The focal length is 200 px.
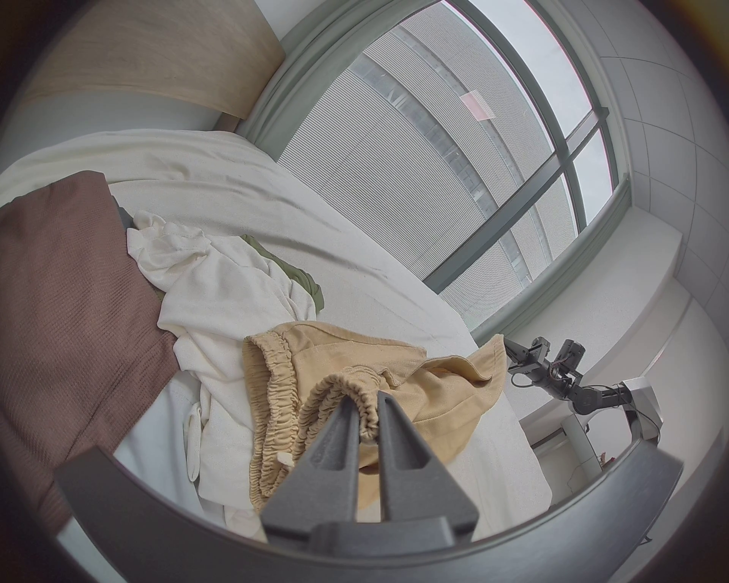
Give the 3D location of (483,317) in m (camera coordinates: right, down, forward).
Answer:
(1.108, 0.240, 1.642)

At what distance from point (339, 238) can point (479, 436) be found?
726 mm

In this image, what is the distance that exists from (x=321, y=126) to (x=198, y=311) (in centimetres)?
113.5

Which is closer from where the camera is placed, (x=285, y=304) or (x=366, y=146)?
(x=285, y=304)

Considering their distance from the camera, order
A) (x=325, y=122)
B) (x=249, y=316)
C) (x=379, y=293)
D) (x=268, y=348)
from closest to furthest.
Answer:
(x=268, y=348)
(x=249, y=316)
(x=379, y=293)
(x=325, y=122)

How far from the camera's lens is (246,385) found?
130 mm

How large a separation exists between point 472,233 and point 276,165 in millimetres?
1344

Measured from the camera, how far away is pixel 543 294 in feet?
4.738

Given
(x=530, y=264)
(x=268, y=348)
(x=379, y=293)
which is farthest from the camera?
(x=530, y=264)

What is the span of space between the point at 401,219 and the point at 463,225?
482 mm

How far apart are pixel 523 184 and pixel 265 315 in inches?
71.34

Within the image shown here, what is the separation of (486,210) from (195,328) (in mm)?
1634

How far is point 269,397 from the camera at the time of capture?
0.385ft

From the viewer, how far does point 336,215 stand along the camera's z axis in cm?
87.7

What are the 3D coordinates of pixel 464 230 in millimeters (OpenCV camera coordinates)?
(741, -449, 1304)

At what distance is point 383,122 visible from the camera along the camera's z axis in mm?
858

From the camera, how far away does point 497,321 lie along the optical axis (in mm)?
1546

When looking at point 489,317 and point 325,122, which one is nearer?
point 325,122

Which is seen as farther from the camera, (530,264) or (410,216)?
(530,264)

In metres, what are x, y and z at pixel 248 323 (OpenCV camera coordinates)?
(-0.104, 0.029, 0.161)

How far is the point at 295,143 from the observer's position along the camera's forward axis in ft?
2.829

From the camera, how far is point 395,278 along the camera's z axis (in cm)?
84.0

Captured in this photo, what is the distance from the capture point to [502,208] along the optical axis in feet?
3.952
